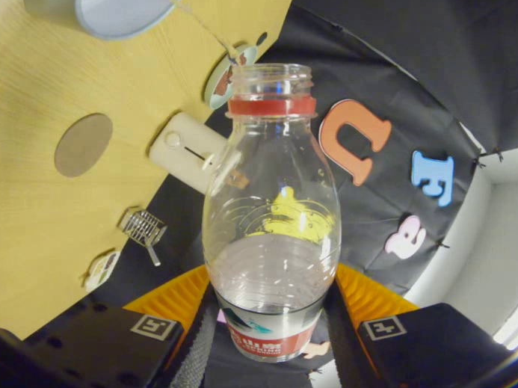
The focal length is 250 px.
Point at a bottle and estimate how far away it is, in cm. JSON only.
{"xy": [273, 211], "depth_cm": 8.9}
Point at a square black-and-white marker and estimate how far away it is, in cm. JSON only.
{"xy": [153, 327], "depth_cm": 6.3}
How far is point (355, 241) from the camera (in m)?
0.98
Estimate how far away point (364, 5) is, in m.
0.72
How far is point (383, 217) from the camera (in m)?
1.02
